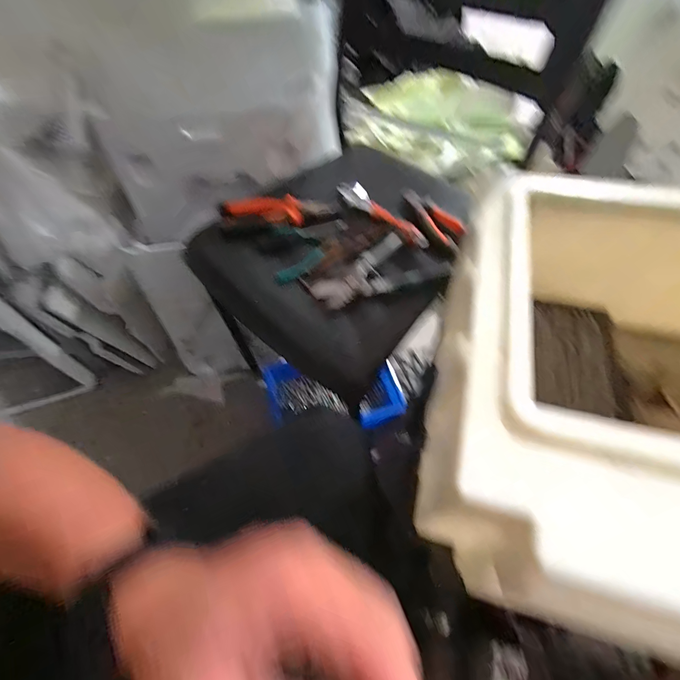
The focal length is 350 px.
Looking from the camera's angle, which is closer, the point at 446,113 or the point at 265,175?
the point at 265,175

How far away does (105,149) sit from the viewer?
61.3 cm

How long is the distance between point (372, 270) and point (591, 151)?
94.7 cm

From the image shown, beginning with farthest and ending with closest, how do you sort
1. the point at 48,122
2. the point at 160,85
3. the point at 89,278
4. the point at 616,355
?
1. the point at 89,278
2. the point at 160,85
3. the point at 48,122
4. the point at 616,355

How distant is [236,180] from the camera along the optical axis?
68.3cm

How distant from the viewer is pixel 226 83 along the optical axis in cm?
77.5

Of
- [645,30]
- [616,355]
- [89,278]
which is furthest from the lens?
[645,30]

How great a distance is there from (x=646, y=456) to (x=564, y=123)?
1172 mm

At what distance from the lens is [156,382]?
0.933 meters

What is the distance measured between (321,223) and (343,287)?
0.513 feet

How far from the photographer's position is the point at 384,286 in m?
0.487

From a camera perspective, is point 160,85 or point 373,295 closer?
point 373,295

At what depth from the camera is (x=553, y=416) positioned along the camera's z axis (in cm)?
23.0

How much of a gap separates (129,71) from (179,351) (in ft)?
1.884

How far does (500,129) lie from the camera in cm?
113.8

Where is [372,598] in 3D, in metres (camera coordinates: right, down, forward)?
(0.013, 0.103, 0.140)

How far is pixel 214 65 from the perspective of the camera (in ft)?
2.238

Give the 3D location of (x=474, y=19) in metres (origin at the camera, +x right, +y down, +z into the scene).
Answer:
(0.655, -1.565, 1.713)

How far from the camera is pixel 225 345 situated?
2.950 ft

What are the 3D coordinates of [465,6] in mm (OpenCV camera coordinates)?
(598, -1588, 1671)

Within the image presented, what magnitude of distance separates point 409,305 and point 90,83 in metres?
0.695

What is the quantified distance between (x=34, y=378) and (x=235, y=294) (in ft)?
2.508

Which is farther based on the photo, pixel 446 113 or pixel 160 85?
pixel 446 113
